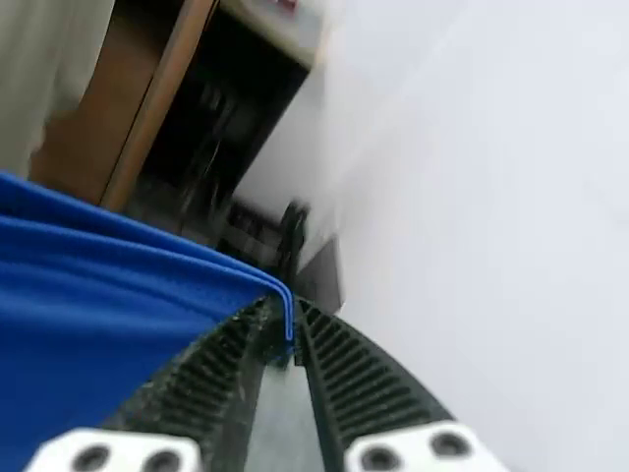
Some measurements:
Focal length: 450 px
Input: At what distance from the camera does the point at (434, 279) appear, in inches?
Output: 24.3
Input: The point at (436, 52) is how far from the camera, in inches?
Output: 32.9
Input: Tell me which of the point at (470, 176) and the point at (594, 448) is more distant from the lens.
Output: point at (470, 176)
